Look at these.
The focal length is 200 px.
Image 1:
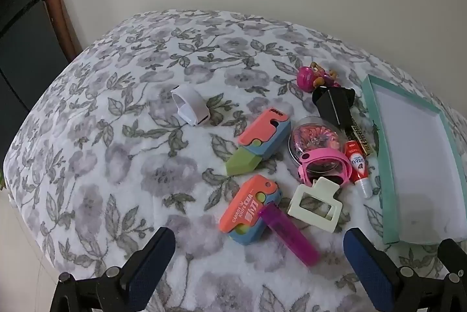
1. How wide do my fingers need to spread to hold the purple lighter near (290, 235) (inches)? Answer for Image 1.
0.8 inches
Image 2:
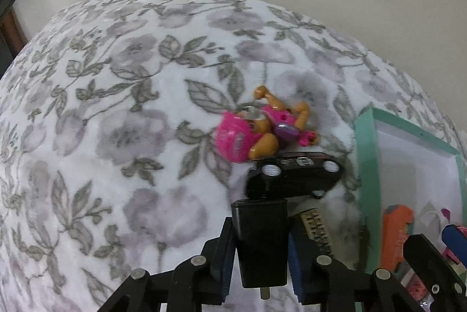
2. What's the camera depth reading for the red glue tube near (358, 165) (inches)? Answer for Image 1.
8.8 inches
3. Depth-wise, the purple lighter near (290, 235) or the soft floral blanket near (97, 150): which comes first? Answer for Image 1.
the purple lighter
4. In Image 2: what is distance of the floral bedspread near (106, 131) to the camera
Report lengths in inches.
5.4 inches
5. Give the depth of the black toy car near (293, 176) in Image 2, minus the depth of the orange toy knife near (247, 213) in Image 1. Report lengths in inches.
-2.3 inches
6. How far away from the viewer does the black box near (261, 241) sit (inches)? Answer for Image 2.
4.0 inches
